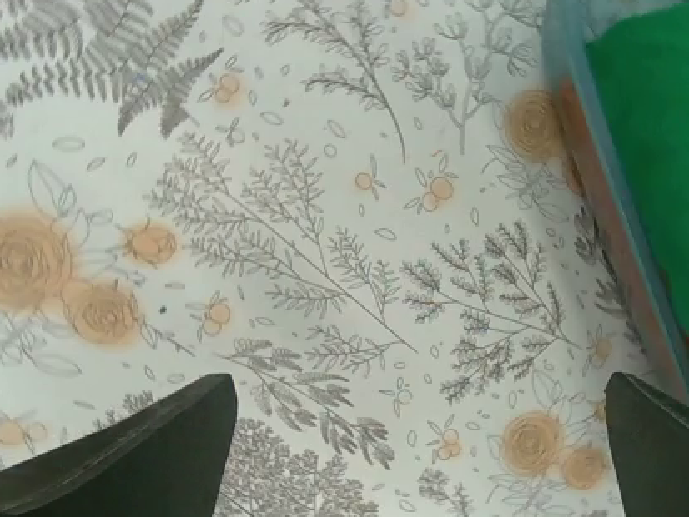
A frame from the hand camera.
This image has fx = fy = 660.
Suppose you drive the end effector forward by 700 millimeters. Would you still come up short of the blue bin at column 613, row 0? no
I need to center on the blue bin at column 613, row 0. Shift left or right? From what I can see, right.
